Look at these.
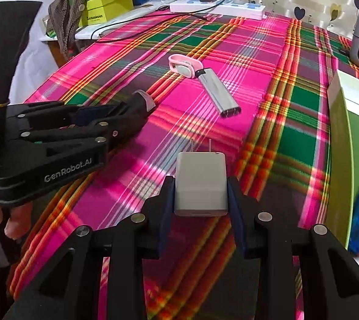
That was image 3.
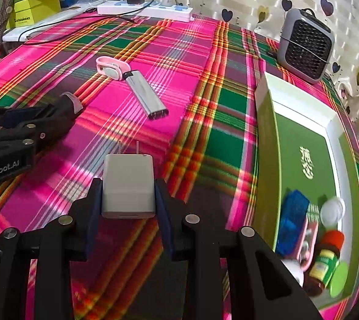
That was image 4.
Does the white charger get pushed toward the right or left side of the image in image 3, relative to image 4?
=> right
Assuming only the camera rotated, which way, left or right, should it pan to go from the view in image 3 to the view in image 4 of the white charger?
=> right
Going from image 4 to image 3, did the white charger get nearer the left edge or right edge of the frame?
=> right edge
